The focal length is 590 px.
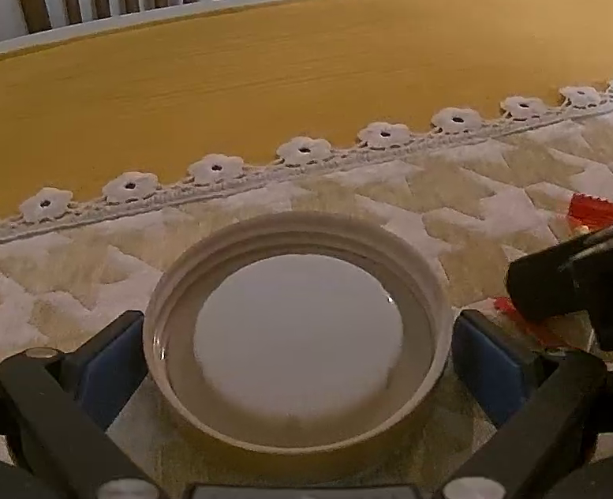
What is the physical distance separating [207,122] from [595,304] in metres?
0.192

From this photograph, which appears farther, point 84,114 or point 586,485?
point 84,114

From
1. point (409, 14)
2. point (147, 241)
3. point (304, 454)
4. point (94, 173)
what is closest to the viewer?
point (304, 454)

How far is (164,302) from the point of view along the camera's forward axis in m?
0.146

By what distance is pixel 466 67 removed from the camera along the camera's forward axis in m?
0.283

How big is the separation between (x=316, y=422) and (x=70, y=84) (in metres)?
0.241

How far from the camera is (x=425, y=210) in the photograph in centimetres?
20.6

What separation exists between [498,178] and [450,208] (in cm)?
2.8

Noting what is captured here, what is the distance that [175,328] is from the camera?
14.6 cm

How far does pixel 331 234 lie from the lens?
0.162 meters

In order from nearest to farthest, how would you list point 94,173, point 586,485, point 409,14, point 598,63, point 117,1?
point 586,485 < point 94,173 < point 598,63 < point 409,14 < point 117,1

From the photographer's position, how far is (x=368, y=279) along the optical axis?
0.508ft

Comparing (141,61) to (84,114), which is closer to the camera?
(84,114)

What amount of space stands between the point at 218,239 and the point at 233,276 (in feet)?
0.037

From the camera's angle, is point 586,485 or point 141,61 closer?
point 586,485

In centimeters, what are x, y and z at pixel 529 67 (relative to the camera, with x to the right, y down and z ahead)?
(11.7, -9.2, 28.2)

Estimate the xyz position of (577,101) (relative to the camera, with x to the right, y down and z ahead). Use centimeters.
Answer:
(13.0, -6.7, 25.4)

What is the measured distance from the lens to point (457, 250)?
0.191 m

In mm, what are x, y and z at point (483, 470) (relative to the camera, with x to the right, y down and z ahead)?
(21, 27, 65)

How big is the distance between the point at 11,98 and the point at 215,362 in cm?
22.5

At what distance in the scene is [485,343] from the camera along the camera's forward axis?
0.122 meters

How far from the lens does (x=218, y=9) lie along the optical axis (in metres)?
0.349

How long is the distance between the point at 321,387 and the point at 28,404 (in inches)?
2.72
